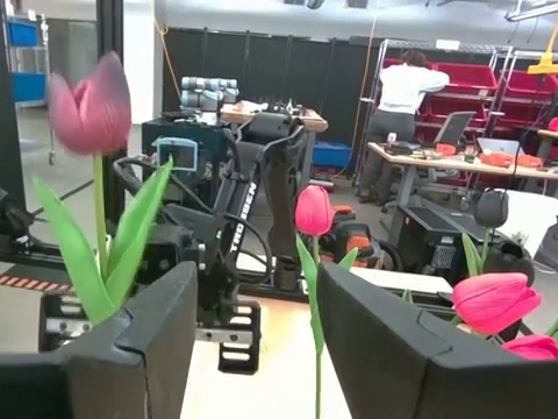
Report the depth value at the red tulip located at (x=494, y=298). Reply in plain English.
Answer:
That's 22.6 centimeters.
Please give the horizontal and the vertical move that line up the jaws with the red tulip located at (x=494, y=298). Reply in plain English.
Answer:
15.4 centimeters to the right and 7.4 centimeters down, roughly.
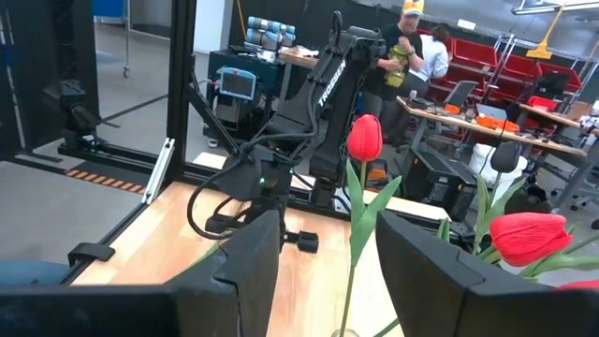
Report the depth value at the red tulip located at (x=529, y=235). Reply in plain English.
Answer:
That's 19.7 centimeters.
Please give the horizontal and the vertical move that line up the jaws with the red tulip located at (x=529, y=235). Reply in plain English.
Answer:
14.0 centimeters to the right and 5.4 centimeters down, roughly.
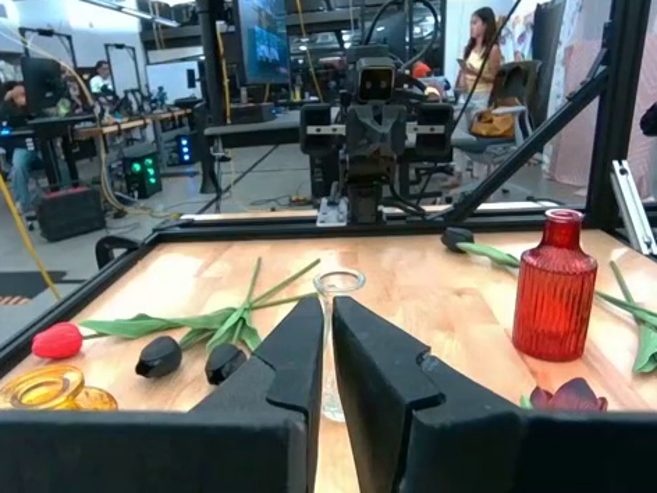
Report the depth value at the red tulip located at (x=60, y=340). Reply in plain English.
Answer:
That's 44.9 centimeters.
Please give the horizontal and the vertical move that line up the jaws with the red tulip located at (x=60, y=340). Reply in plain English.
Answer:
23.6 centimeters to the left and 18.6 centimeters down, roughly.
